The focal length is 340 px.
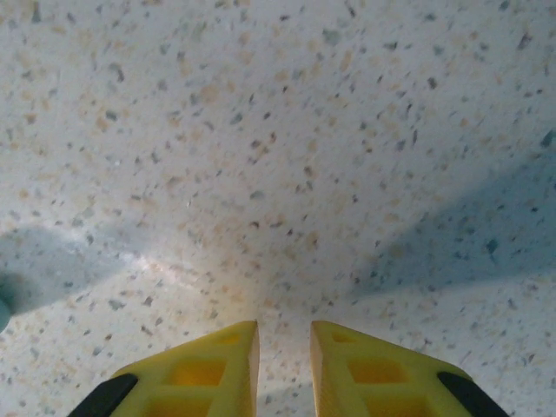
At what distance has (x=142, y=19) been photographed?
0.08m

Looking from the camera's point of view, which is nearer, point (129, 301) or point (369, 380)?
point (369, 380)

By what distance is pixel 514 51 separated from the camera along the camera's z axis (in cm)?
8.2

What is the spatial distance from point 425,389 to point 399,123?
0.199 feet

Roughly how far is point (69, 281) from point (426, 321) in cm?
10.7

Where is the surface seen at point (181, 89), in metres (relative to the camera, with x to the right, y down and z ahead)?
(-0.024, -0.030, 0.085)

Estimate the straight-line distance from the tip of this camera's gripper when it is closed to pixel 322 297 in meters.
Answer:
0.02

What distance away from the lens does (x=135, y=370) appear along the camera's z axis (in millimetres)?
65

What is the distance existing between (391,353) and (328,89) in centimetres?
6.3

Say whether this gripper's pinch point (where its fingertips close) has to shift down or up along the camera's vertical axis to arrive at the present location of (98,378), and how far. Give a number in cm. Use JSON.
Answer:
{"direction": "down", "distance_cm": 1.9}

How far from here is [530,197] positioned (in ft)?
0.30

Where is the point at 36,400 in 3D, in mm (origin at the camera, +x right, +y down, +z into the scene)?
(-79, 62, 111)

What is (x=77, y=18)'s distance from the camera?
80mm

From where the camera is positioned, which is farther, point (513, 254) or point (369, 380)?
point (513, 254)

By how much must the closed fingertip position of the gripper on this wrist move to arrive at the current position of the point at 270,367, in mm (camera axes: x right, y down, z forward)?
(-4, 14, 14)

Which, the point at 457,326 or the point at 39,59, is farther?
the point at 457,326

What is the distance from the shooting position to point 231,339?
80 mm

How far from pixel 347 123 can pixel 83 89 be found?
6.7cm

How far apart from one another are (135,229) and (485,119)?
0.10 m

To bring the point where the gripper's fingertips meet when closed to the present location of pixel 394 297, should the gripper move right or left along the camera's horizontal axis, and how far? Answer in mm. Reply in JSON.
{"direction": "right", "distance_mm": 33}

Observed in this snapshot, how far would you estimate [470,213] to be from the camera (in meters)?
0.09

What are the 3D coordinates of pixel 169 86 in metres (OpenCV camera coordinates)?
(-0.027, -0.031, 0.084)

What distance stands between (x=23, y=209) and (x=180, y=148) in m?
0.05

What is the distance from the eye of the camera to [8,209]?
0.305 ft

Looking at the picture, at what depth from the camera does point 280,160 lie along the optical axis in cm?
8.9
